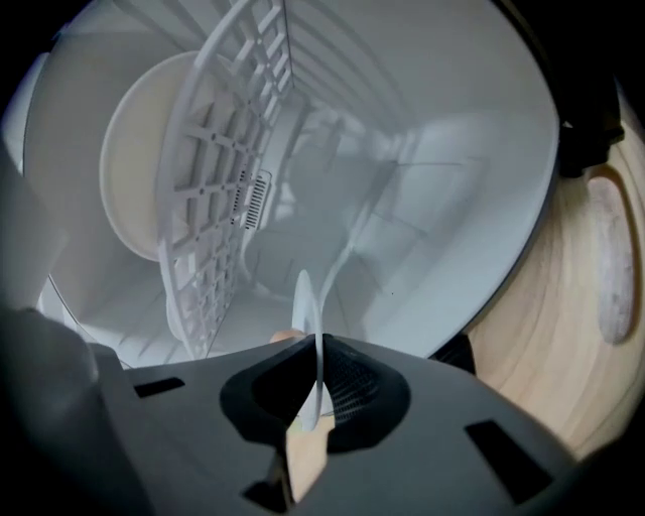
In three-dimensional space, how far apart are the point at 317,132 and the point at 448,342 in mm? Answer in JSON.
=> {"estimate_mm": 260}
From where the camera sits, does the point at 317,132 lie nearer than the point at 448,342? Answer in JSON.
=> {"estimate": false}
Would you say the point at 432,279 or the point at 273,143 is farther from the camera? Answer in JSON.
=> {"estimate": "point at 273,143"}
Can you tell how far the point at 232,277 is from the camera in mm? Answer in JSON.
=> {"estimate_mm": 239}
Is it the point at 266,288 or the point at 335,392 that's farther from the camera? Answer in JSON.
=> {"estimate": "point at 266,288"}
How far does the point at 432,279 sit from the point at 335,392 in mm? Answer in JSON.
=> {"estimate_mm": 101}
